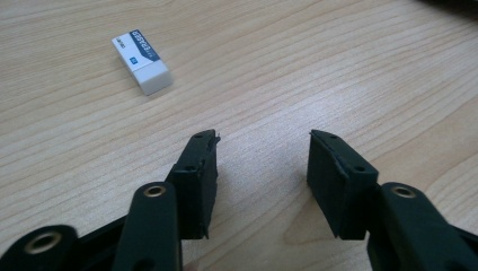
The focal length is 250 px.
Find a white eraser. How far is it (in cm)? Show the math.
Location: (141, 59)
Opposite edges: (130, 69), (155, 52)
Apparent size = √((155 − 130)² + (69 − 52)²) = 30 px
Real size ≈ 1.7 cm
Depth = focal length × real size ÷ apparent size = 250 × 1.7 ÷ 30 = 14.2 cm
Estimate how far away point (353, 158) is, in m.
0.073
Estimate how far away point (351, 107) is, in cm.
13.0
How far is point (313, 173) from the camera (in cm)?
8.9
